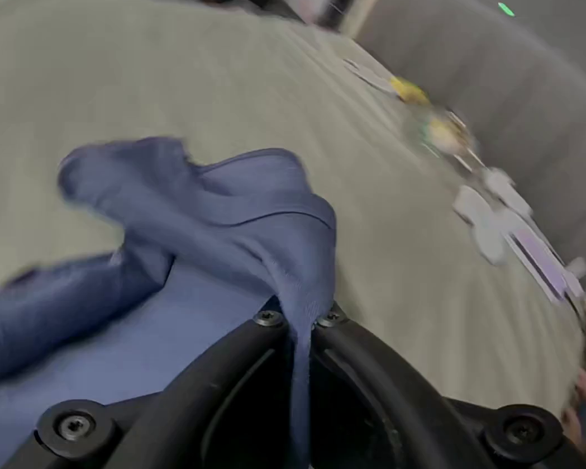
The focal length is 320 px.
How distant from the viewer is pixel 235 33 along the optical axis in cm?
61.2

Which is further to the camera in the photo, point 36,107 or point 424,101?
point 424,101

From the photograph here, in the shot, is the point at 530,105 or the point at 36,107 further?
the point at 530,105

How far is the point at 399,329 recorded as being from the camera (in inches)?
12.26

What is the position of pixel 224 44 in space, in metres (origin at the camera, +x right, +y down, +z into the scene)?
(-0.144, -0.376, 0.553)

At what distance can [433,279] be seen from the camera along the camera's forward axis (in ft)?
1.245

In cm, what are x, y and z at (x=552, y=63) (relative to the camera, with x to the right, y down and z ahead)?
(57.5, -33.4, 46.5)

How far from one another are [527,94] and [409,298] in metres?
0.569

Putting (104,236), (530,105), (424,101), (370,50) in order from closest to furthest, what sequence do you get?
1. (104,236)
2. (530,105)
3. (424,101)
4. (370,50)

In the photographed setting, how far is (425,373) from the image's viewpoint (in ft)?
0.949

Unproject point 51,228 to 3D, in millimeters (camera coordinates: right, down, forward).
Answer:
(-199, 7, 217)

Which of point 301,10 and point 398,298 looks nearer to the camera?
point 398,298

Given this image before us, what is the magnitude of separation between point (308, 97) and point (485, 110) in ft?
1.455

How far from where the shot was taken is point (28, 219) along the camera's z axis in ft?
0.686

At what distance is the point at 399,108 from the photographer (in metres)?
0.693

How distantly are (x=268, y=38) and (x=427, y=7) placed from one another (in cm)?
46.0

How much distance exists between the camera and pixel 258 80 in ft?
1.674

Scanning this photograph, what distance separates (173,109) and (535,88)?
726mm

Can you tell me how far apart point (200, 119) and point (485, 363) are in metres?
0.468

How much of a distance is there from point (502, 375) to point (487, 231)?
26.3 centimetres

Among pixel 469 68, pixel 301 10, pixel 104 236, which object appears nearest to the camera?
pixel 104 236

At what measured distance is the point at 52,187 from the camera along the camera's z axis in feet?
0.772

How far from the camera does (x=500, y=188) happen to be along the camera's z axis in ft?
1.902
